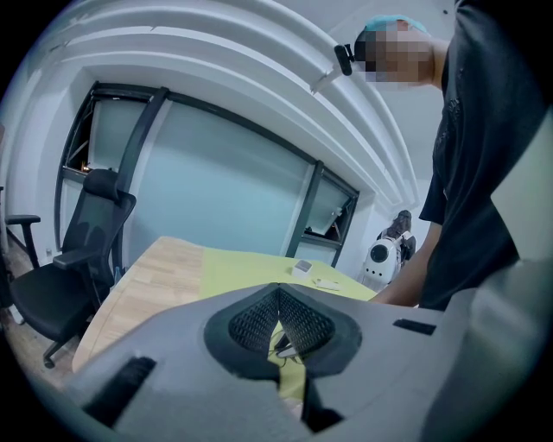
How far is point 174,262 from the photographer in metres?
0.449

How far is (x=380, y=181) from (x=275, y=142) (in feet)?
5.229

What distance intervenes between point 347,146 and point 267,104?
0.909m

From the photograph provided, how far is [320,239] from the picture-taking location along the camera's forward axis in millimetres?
1641

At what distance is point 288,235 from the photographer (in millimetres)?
1462

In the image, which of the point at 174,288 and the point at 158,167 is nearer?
the point at 174,288

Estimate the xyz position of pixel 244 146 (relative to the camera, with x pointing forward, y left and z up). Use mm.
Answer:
(1068, 283, 655)

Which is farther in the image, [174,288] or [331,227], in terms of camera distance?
[331,227]

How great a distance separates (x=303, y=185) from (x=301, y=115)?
2.373 ft

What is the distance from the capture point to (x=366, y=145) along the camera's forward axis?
111.4 centimetres

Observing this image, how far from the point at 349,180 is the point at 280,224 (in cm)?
111.5

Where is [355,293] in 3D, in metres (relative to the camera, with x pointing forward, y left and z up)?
(0.716, -0.521, -0.491)

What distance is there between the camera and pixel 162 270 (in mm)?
369

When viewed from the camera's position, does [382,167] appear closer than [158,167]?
No

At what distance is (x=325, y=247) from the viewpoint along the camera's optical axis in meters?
1.871

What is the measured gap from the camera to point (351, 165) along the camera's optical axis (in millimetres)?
1268

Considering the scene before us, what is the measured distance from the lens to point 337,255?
1.963 metres

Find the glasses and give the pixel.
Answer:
[289,344]
